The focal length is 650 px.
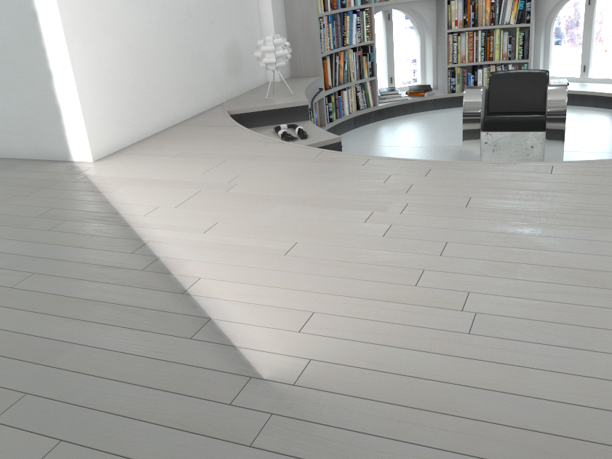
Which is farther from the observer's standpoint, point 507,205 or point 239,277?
point 507,205

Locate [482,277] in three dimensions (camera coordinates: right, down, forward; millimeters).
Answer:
(641, 174, 2335)

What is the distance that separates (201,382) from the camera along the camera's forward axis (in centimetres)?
190

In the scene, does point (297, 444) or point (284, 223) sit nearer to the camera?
point (297, 444)

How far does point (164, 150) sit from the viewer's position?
437cm

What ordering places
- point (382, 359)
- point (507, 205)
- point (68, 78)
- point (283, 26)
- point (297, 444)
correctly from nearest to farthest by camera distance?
1. point (297, 444)
2. point (382, 359)
3. point (507, 205)
4. point (68, 78)
5. point (283, 26)

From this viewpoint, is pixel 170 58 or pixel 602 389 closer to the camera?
pixel 602 389

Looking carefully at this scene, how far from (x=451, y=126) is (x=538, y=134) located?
1661 mm

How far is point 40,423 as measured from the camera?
180 centimetres

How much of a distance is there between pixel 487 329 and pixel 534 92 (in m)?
4.18

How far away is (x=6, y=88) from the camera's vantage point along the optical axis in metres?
4.30

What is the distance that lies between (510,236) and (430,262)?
0.40 meters

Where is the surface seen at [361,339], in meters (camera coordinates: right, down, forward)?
(0.17, 0.35, 2.04)

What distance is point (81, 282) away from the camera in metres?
2.60

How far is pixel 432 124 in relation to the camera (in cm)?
702

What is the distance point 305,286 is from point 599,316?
1.00m

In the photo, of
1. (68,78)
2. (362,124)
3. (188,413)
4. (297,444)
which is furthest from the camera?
(362,124)

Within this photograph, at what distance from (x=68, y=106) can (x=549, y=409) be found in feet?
11.6

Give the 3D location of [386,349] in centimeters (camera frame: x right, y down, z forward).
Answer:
(24, 37, 197)

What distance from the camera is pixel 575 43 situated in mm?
27829

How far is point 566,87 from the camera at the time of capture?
5214mm

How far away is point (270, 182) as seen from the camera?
3532 mm

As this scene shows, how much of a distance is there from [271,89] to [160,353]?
14.2 feet
